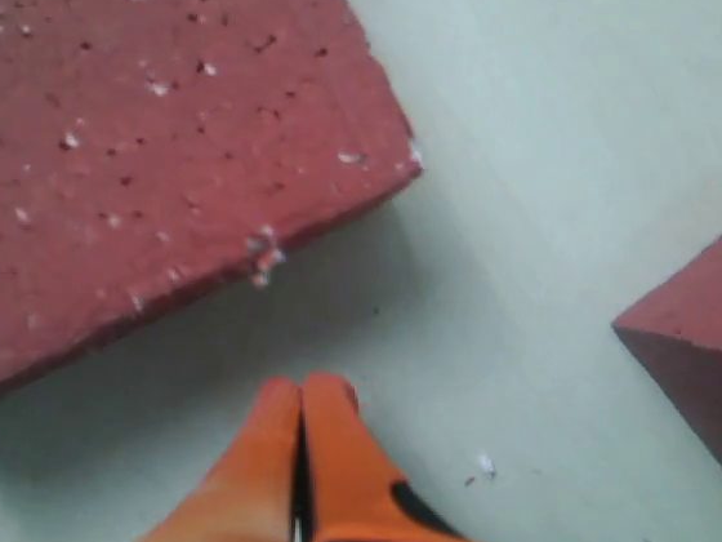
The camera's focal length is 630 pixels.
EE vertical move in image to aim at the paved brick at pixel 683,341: up
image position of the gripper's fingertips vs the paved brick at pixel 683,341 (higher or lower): lower
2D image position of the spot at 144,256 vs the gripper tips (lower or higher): higher
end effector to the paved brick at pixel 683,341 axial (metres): 0.005
